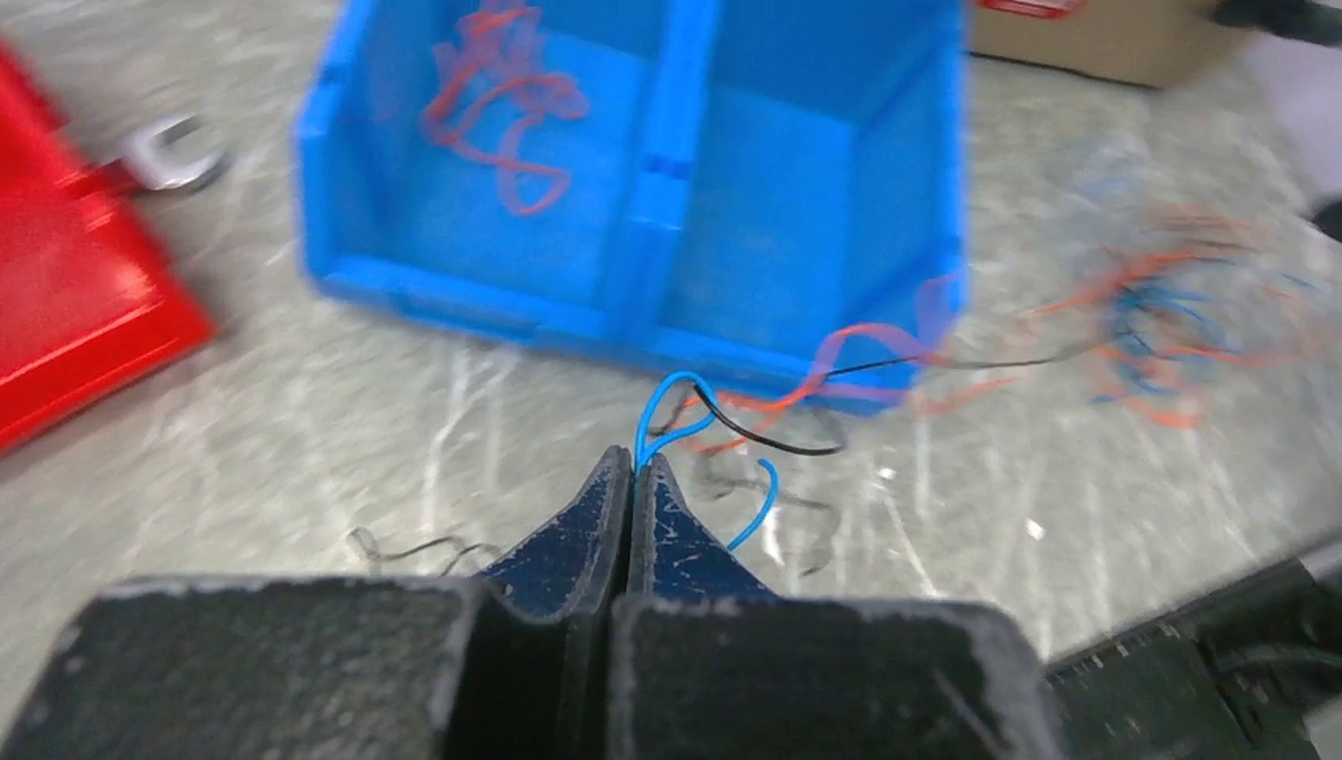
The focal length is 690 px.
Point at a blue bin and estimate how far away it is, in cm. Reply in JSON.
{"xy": [752, 225], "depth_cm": 44.0}
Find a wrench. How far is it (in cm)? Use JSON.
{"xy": [146, 165], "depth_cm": 35.7}
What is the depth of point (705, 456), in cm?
39.1
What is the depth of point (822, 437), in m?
0.411
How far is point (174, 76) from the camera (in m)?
0.380
